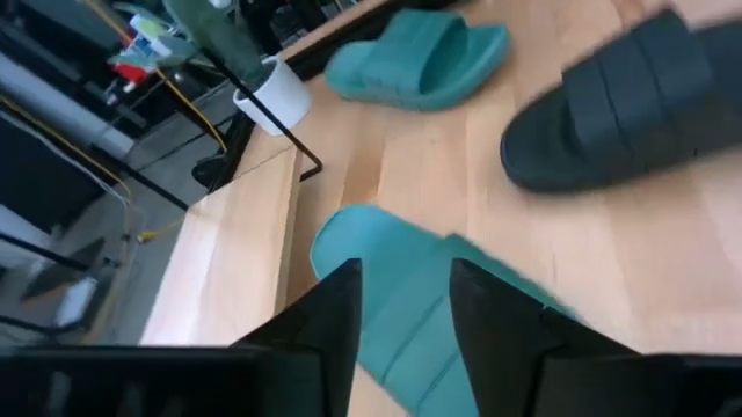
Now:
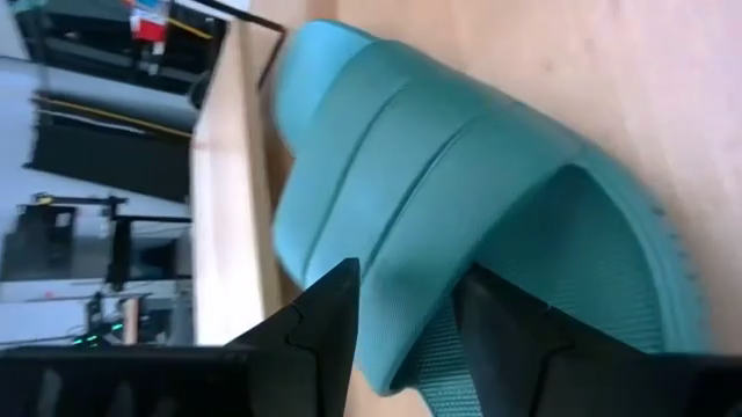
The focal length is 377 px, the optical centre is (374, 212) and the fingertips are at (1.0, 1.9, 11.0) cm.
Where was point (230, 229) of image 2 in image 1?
[231, 302]
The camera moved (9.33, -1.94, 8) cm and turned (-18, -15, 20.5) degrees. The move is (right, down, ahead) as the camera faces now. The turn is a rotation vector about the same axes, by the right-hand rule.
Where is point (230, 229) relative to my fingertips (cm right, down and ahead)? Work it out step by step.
Match in image 1: (231, 302)
Lens distortion: small
With the camera's turn undone = (231, 302) rotated by (18, 15, -20.5) degrees = (354, 206)
Shift in x = 354 - 230 = 124 px
Pixels from centre = 354 - 374 = -20 px
Depth = (focal length * move right - pixels from centre * move ahead) / shift = (377 * 9.33 - (-20) * 8) / 124 = (3517.41 - (-160)) / 124 = 3677.41 / 124 = 29.7 cm
Right of the camera = (x - centre x) * depth / focal length = (230 - 374) * 29.7 / 377 = -11.3 cm
Down from the camera = (y - centre y) * depth / focal length = (229 - 212) * 29.7 / 377 = 1.3 cm
From the fingertips = (right, down, depth) - fingertips = (-11.3, 1.3, 29.7) - (1.0, 1.9, 11.0) = (-12.3, -0.6, 18.7) cm
If I closed now, would that point be between the fingertips? no
